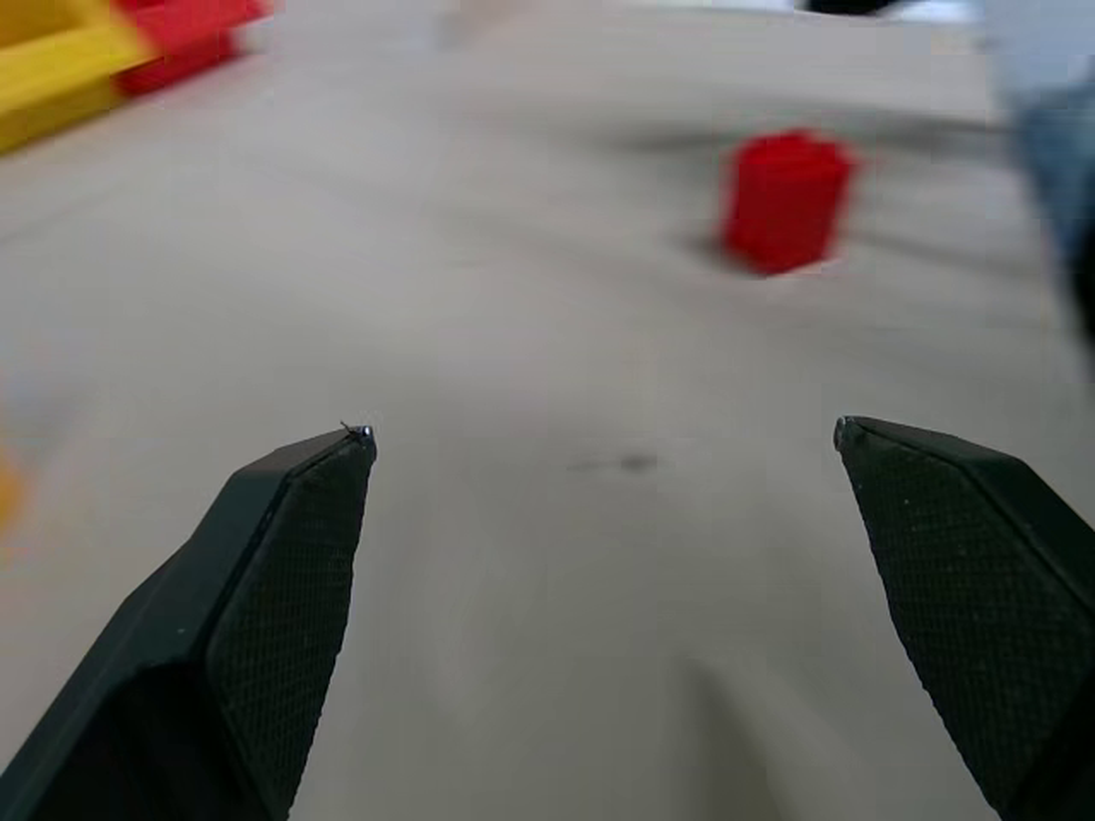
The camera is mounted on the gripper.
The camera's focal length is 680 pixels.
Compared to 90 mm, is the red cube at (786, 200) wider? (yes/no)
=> no
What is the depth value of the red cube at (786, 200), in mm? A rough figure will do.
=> 218 mm
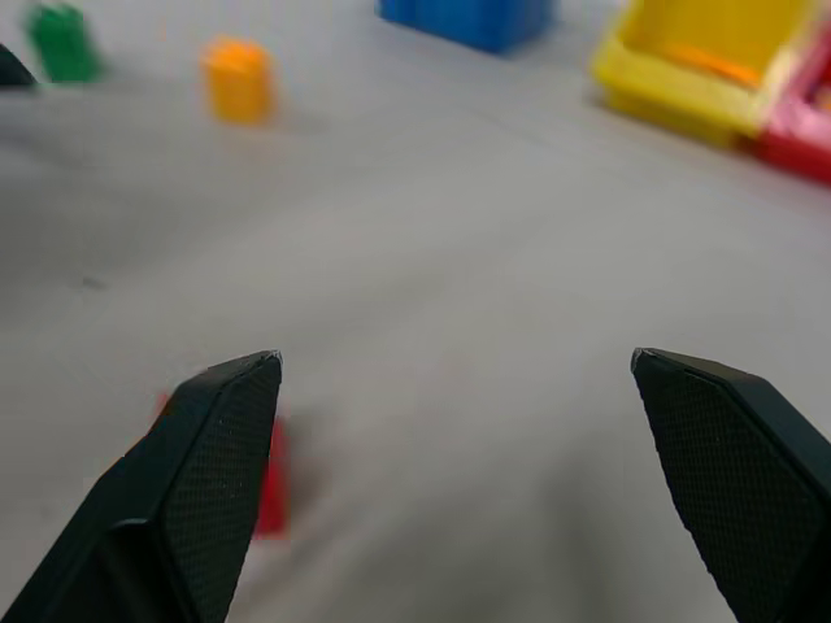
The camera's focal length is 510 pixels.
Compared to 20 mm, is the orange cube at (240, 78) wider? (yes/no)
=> yes
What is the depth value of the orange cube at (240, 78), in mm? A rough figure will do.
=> 309 mm
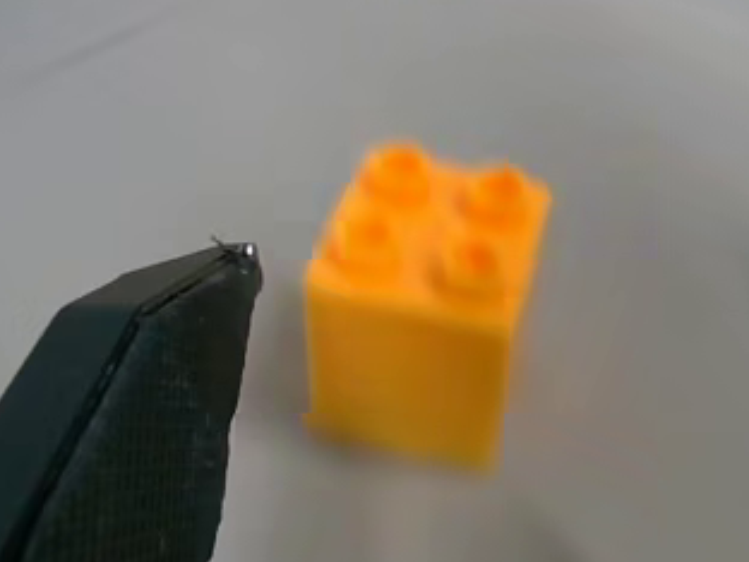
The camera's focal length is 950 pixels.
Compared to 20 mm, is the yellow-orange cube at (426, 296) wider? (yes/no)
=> yes
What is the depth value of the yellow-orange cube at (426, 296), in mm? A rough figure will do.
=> 132 mm
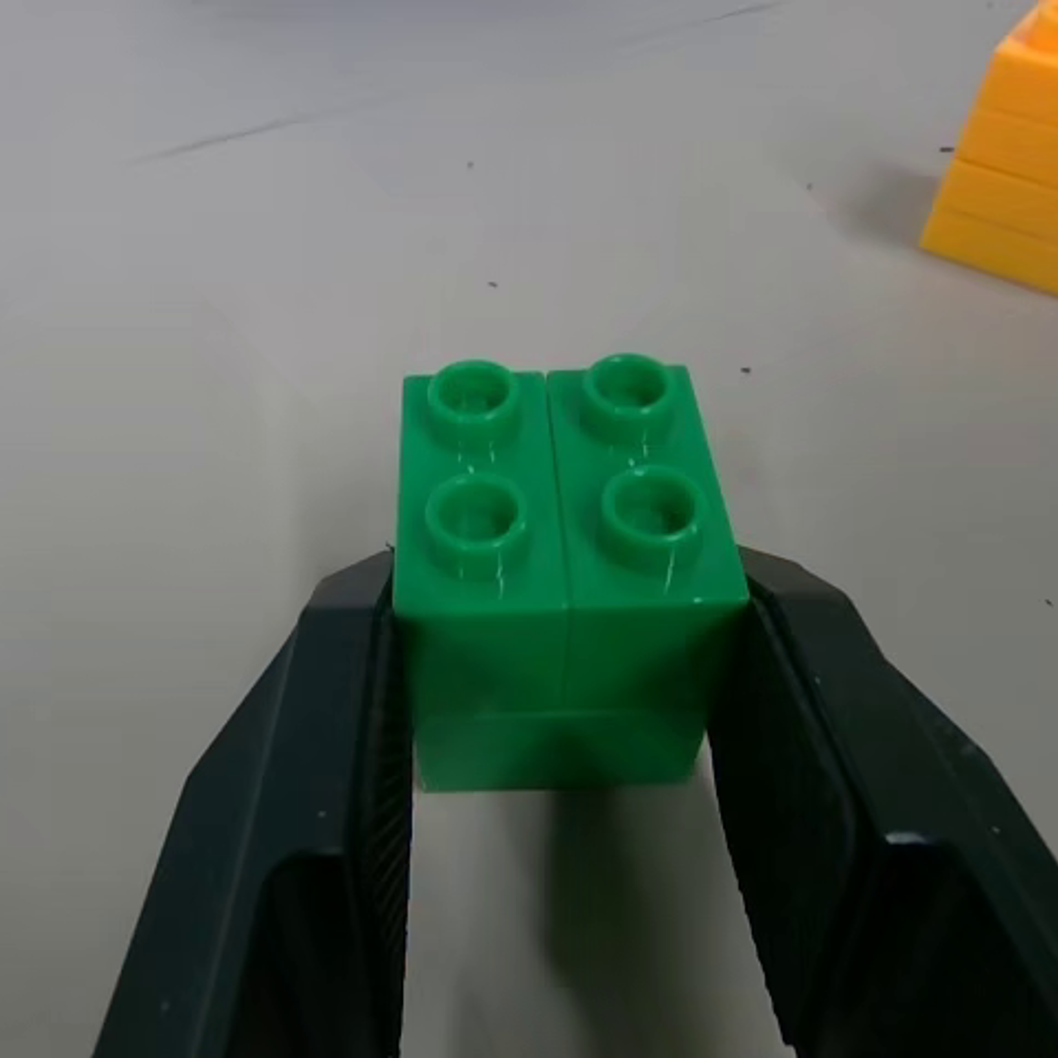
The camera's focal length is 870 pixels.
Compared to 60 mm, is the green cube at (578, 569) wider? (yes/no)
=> no
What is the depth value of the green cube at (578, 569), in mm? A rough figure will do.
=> 79 mm
